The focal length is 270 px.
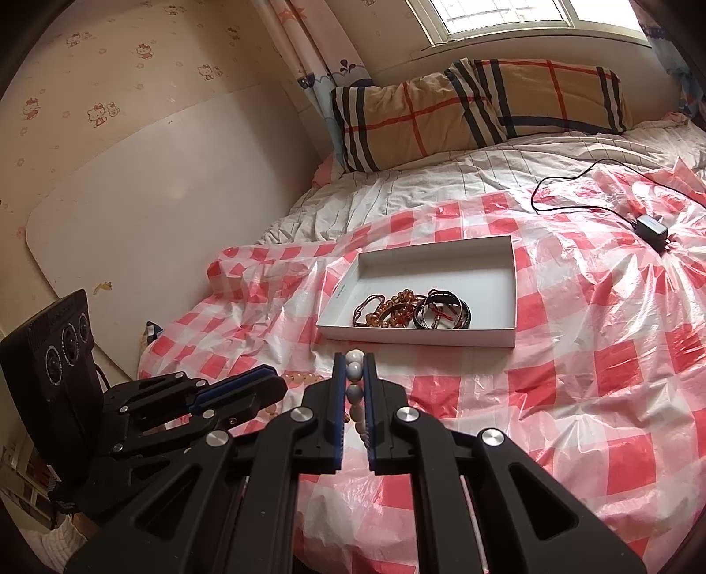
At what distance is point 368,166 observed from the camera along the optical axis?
1008 mm

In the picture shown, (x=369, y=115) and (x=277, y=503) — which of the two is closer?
(x=277, y=503)

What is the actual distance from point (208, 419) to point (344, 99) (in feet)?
3.779

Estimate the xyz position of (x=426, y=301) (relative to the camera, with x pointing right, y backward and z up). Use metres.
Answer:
(0.101, -0.375, -0.008)

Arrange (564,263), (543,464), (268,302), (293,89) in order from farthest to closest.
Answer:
1. (293,89)
2. (268,302)
3. (564,263)
4. (543,464)

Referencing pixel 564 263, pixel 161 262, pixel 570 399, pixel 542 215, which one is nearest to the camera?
pixel 570 399

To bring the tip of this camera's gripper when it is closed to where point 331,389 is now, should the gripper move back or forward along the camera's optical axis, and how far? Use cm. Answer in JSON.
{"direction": "back", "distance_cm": 3.7}

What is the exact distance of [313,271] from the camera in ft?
1.853

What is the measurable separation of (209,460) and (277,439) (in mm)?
21

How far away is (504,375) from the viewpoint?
0.261m

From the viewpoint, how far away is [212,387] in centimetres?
14.0

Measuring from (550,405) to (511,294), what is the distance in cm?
17.5

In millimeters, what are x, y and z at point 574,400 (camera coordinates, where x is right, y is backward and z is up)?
(219, -190, -104)

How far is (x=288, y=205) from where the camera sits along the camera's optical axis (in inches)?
45.51

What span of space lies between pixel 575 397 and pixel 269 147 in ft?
4.288

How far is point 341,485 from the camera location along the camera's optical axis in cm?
20.8

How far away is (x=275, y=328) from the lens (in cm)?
47.9

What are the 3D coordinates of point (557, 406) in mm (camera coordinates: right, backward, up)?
(199, -196, -109)

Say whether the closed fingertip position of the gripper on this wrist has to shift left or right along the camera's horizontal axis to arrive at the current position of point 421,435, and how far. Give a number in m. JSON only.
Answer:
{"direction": "right", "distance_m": 0.018}

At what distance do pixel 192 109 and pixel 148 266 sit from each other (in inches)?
24.85

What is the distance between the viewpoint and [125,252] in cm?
60.0

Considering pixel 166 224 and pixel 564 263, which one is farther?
pixel 166 224

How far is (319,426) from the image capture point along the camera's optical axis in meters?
0.077

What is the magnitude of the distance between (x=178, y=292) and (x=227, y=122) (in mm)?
712

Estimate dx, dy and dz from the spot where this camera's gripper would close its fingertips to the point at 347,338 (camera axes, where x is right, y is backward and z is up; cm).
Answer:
(-1.3, -28.4, -2.9)

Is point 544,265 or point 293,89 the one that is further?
point 293,89

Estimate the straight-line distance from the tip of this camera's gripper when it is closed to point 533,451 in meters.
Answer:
0.186
